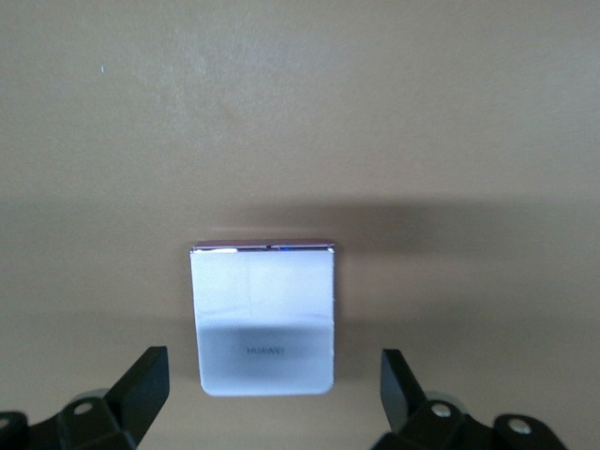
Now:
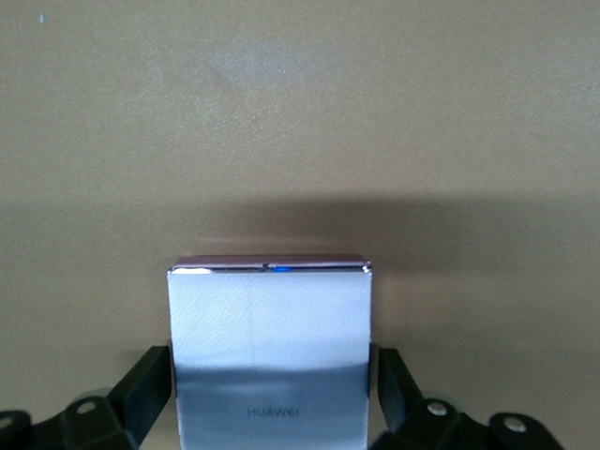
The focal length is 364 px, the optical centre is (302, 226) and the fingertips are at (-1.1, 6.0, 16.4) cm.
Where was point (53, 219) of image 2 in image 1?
[104, 212]
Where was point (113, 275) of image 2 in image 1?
[148, 253]
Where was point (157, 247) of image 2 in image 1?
[180, 233]
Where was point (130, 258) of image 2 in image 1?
[160, 240]
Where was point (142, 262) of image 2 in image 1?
[169, 244]
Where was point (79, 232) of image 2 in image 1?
[123, 221]
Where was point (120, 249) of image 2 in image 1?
[153, 234]
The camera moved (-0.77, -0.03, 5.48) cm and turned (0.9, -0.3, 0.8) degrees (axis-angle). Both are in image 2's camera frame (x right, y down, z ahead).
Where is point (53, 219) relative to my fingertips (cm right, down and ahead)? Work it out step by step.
In image 1: (104, 212)
Lens distortion: small
Without the rotation = (104, 212) rotated by (-0.9, 0.3, -0.8) degrees = (106, 220)
Disparity in x = 106 − 53 = 53 px
Pixels from centre = 106 − 302 = -196 px
Depth = (focal length × move right − pixels from centre × move ahead) ÷ disparity = (364 × (-0.77) − (-196) × 5.48) ÷ 53 = (-280.28 − (-1074.08)) ÷ 53 = 793.8 ÷ 53 = 15.0 cm
Right of the camera = (x − centre x) × depth ÷ focal length = (53 − 302) × 15.0 ÷ 364 = -10.3 cm
Down from the camera = (y − centre y) × depth ÷ focal length = (219 − 226) × 15.0 ÷ 364 = -0.3 cm
Offset = (right, down, depth) − fingertips = (-10.3, -0.3, 15.0) − (-1.1, 6.0, 16.4) = (-9.2, -6.3, -1.4) cm
Between the fingers? no
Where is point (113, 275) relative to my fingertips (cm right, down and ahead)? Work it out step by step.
In image 1: (148, 253)
Lens distortion: small
Without the rotation = (148, 253) rotated by (-0.9, 0.3, -0.8) degrees = (150, 261)
Disparity in x = 150 − 113 = 37 px
Pixels from centre = 150 − 302 = -152 px
Depth = (focal length × move right − pixels from centre × move ahead) ÷ disparity = (364 × (-0.77) − (-152) × 5.48) ÷ 37 = (-280.28 − (-832.96)) ÷ 37 = 552.68 ÷ 37 = 14.9 cm
Right of the camera = (x − centre x) × depth ÷ focal length = (113 − 302) × 14.9 ÷ 364 = -7.7 cm
Down from the camera = (y − centre y) × depth ÷ focal length = (275 − 226) × 14.9 ÷ 364 = 2.0 cm
Offset = (right, down, depth) − fingertips = (-7.7, 2.0, 14.9) − (-1.1, 6.0, 16.4) = (-6.6, -4.0, -1.5) cm
Between the fingers? no
